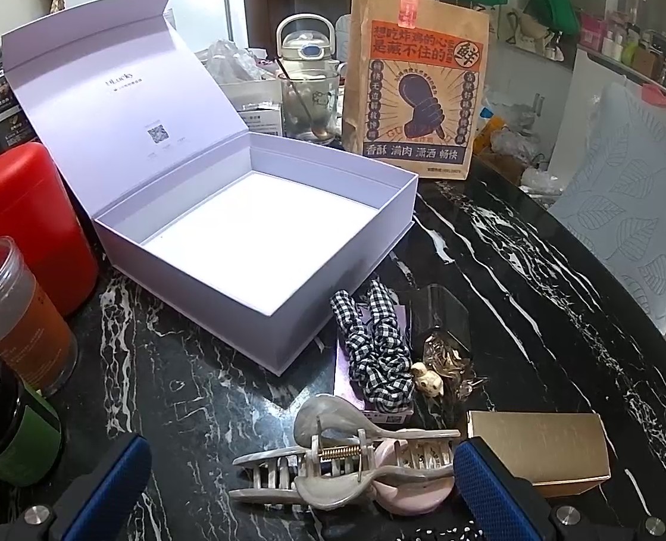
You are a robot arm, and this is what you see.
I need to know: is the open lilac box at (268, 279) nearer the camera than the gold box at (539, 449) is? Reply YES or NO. NO
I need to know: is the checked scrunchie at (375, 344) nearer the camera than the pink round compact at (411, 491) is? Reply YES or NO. NO
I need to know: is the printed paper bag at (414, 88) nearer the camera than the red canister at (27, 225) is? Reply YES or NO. NO
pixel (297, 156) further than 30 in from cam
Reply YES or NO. NO
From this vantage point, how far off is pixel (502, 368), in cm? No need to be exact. 25 cm from the camera.
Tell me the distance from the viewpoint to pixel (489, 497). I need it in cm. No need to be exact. 8 cm from the camera.
